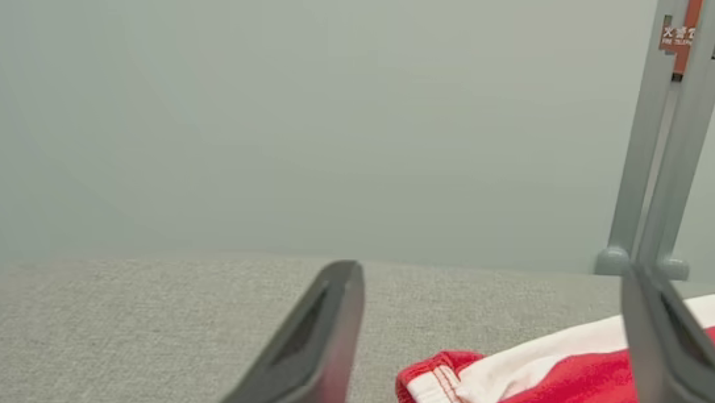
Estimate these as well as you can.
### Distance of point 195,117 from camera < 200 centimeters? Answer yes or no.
Yes.

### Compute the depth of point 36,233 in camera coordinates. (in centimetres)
80.6 centimeters.

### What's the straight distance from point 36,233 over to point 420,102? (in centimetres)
47.4 centimeters.

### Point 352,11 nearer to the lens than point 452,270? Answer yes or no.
No.

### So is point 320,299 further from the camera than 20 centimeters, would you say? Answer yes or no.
No.

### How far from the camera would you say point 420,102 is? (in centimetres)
67.3 centimeters.

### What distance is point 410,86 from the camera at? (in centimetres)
66.7 centimeters.

